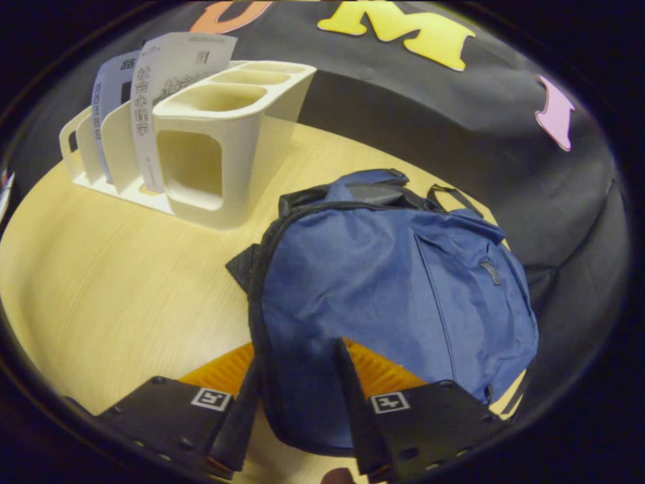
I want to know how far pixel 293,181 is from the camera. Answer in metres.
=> From where the picture was taken, pixel 293,181 is about 0.357 m away.
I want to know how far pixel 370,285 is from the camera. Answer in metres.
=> From where the picture was taken, pixel 370,285 is about 0.209 m away.
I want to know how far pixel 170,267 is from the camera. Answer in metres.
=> From where the picture was taken, pixel 170,267 is about 0.202 m away.
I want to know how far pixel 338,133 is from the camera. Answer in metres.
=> From where the picture was taken, pixel 338,133 is about 0.571 m away.
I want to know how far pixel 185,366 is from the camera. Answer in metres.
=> From where the picture was taken, pixel 185,366 is about 0.143 m away.
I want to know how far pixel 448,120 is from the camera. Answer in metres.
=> From where the picture was taken, pixel 448,120 is about 0.419 m away.
